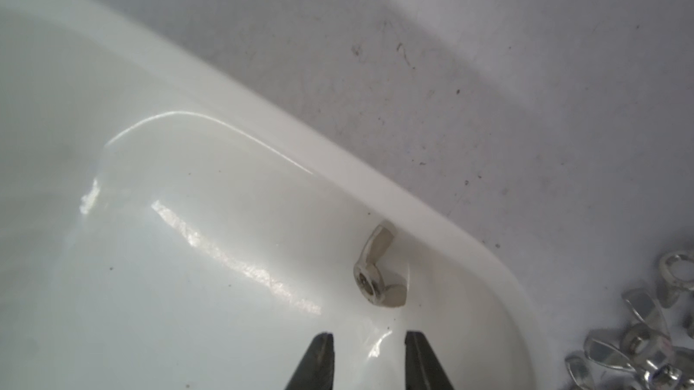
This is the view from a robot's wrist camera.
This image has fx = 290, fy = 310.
[INFO] single silver wing nut (x, y): (368,280)
